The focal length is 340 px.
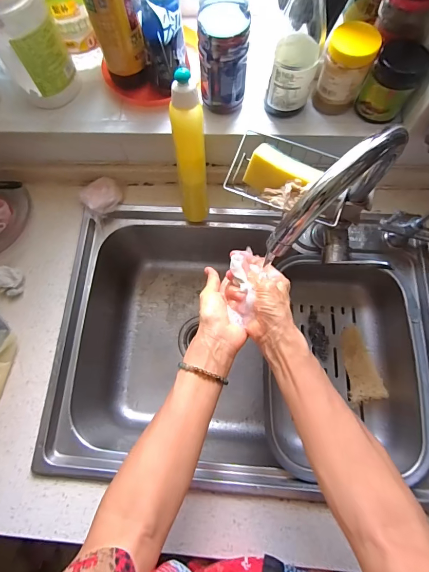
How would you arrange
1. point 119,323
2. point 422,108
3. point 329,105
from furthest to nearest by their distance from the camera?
1. point 119,323
2. point 329,105
3. point 422,108

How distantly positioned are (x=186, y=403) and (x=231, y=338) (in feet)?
0.298

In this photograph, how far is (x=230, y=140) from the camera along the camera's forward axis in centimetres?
57.6

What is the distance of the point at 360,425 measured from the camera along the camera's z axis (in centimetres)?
36.9

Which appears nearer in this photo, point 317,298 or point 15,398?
point 15,398

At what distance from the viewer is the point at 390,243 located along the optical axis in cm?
60.6

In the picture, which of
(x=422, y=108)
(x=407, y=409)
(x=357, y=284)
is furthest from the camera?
(x=357, y=284)

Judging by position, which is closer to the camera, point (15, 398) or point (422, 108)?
point (422, 108)

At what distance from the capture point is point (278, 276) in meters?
0.457

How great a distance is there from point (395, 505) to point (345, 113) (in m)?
0.520

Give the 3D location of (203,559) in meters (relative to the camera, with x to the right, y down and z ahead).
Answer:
(-0.017, 0.378, 0.507)

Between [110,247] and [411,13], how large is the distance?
636 millimetres

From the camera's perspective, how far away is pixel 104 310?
0.727 m

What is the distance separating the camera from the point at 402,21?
1.426 ft

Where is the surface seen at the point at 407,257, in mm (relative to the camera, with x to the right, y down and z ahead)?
(335, -53, 600)

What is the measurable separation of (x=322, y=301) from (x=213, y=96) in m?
0.449

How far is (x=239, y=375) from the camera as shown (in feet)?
2.521

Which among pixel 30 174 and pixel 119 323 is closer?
pixel 30 174

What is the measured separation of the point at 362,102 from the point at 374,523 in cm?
53.3

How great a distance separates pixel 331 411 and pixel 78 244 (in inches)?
19.19

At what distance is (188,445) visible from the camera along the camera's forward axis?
0.378 m

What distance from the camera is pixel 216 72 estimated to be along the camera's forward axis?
17.85 inches

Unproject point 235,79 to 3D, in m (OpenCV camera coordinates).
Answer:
(0.030, -0.303, 0.471)
